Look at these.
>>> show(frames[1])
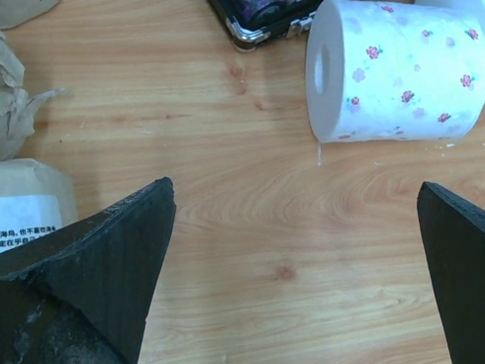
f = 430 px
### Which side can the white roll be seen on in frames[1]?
right

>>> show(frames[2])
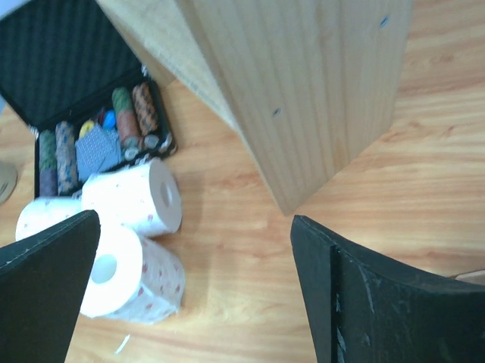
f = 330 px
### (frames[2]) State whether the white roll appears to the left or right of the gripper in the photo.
left

